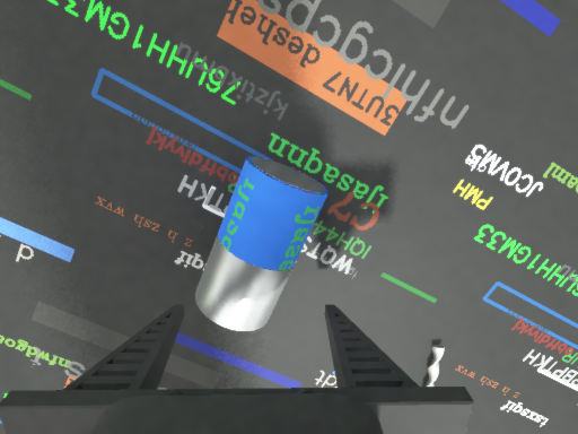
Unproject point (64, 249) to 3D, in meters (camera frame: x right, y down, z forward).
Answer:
(-0.100, 0.014, 0.156)

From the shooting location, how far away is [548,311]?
0.17m

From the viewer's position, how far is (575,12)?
0.425 ft

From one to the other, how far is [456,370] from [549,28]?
0.16 m

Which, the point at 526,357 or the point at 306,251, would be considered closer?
the point at 306,251

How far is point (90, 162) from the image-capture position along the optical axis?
143mm

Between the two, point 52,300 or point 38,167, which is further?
point 52,300

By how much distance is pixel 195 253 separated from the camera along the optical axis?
0.16 meters

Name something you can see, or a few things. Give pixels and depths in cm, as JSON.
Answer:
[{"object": "battery", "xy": [257, 243], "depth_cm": 12.2}]

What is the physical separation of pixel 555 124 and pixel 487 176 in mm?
33

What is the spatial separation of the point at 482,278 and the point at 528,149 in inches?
2.43

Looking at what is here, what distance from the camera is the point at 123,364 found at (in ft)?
0.36

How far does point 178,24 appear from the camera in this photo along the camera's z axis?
12.7 cm

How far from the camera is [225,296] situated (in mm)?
130

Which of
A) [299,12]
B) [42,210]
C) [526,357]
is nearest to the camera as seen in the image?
[299,12]

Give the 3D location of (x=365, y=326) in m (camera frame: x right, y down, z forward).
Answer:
(0.038, 0.054, 0.175)

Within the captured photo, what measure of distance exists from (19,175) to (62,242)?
3.2cm

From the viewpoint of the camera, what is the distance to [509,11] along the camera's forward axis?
0.13 metres
